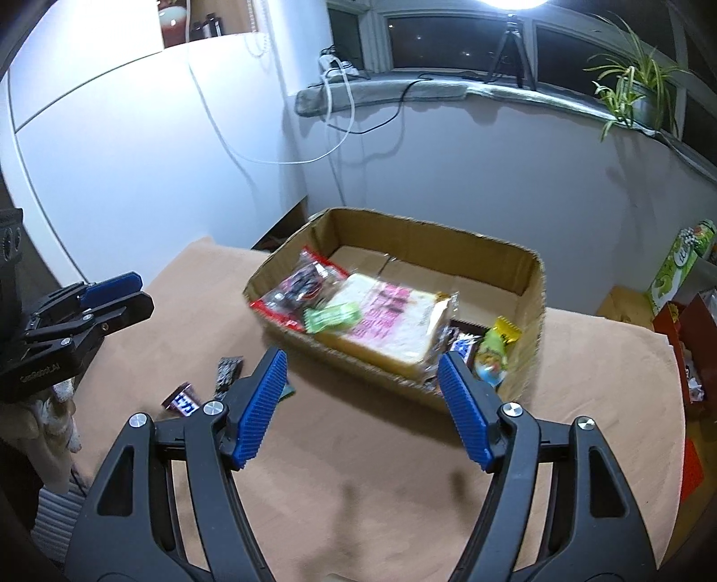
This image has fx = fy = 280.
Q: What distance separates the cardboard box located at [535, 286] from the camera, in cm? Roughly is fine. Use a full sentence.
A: Along the camera's viewing axis, the cardboard box located at [535, 286] is 23 centimeters out.
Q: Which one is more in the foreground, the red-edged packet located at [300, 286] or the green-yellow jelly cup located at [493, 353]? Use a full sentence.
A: Depth-wise, of the red-edged packet located at [300, 286] and the green-yellow jelly cup located at [493, 353], the nearer is the green-yellow jelly cup.
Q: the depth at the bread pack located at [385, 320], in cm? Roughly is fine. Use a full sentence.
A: The range from the camera to the bread pack located at [385, 320] is 23 centimeters.
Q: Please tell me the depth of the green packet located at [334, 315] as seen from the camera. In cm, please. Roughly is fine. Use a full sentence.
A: In camera coordinates, the green packet located at [334, 315] has a depth of 23 centimeters.
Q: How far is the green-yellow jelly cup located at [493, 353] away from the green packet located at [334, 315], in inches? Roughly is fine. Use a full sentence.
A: In the real scene, the green-yellow jelly cup located at [493, 353] and the green packet located at [334, 315] are separated by 5 inches, point to point.
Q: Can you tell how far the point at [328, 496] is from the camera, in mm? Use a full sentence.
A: The depth of the point at [328, 496] is 168 millimeters.
